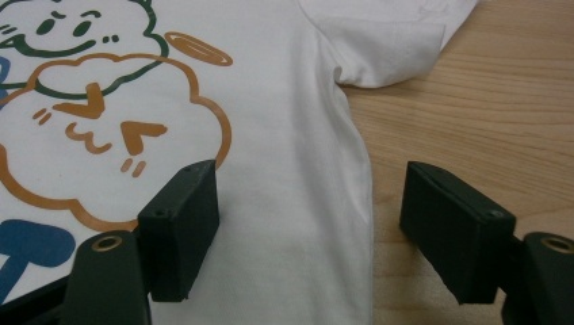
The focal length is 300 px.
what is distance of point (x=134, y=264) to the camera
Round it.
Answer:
about 6 centimetres
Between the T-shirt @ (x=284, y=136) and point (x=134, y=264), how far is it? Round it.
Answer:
about 8 centimetres
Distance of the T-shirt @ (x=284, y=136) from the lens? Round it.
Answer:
about 12 centimetres
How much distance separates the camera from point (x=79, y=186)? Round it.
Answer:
about 11 centimetres
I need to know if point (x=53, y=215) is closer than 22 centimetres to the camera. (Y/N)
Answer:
Y
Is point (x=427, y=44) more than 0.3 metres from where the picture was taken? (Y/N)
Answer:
N
